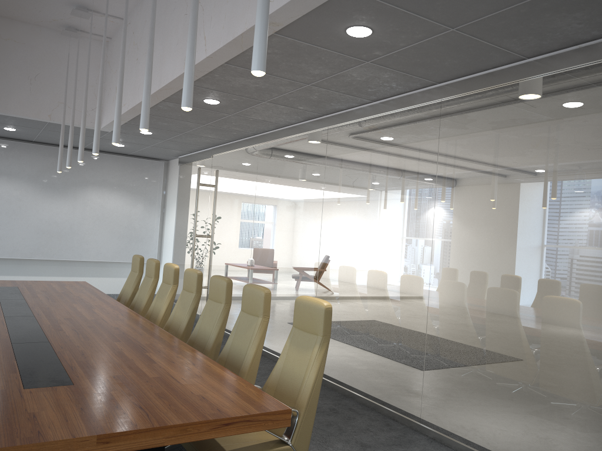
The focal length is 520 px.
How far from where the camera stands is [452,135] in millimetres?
5110

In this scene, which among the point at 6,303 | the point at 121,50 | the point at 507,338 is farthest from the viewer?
the point at 6,303

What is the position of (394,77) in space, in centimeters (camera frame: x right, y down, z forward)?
(92, -147, 515)

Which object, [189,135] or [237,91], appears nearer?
[237,91]

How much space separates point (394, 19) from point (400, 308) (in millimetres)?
2992

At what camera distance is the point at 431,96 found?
5352 millimetres

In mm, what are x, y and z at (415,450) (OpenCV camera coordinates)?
(1037, 2044, 4728)

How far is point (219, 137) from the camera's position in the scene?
917cm

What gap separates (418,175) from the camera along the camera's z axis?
5476mm

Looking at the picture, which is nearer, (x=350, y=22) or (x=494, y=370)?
(x=350, y=22)

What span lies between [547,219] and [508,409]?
1624mm

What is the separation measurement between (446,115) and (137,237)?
9.04 meters

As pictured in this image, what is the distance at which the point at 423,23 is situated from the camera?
12.6 ft

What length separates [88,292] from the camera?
7.12 meters

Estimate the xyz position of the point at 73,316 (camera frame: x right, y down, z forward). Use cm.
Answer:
(-230, 92, 526)

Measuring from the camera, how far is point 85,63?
8895mm

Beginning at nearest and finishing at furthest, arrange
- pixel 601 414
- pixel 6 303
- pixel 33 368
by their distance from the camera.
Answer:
pixel 33 368 → pixel 601 414 → pixel 6 303

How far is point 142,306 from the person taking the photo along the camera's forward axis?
7.06 m

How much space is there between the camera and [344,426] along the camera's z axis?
5213mm

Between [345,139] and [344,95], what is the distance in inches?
31.4

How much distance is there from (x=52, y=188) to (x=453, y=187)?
9.37 metres

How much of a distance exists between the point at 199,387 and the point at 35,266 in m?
9.72

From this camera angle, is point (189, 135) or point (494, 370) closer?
point (494, 370)
